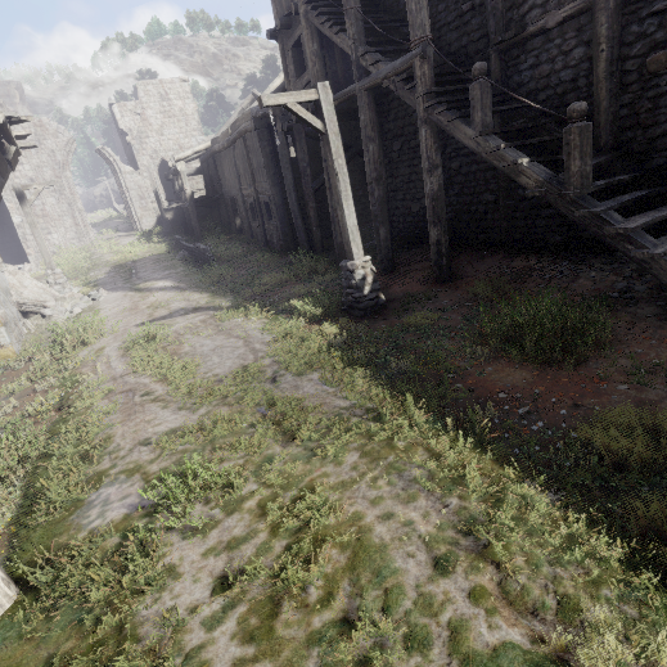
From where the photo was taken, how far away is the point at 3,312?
1173 centimetres

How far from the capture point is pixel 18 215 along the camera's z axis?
86.1 ft

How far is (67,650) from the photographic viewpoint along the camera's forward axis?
3.37 m

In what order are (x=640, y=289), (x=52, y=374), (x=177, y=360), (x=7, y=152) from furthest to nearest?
(x=7, y=152) > (x=52, y=374) > (x=177, y=360) > (x=640, y=289)

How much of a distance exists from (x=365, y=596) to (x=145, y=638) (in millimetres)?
1745

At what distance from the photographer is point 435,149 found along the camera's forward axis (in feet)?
29.9

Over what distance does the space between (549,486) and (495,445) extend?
600mm

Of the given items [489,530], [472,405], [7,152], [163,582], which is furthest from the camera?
[7,152]

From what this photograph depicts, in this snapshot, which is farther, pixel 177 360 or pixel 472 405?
pixel 177 360

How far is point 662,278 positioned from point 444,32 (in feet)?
27.6

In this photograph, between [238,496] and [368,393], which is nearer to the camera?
[238,496]

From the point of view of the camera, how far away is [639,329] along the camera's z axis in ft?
20.1

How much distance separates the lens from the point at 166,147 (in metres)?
33.6

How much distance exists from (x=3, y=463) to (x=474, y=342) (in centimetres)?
748

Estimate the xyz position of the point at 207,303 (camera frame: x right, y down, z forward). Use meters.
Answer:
(-3.80, -0.92, 12.44)

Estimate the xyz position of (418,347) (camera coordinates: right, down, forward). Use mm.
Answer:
(1491, 235, 7196)

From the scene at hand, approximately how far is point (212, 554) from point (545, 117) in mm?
10145

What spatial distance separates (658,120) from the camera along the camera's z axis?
7.16 meters

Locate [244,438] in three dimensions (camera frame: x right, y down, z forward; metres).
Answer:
(-1.13, 1.34, 5.34)

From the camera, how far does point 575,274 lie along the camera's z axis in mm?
8332

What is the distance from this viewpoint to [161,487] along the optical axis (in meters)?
4.96

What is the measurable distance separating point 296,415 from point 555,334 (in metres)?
3.88

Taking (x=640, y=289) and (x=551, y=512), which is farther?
(x=640, y=289)
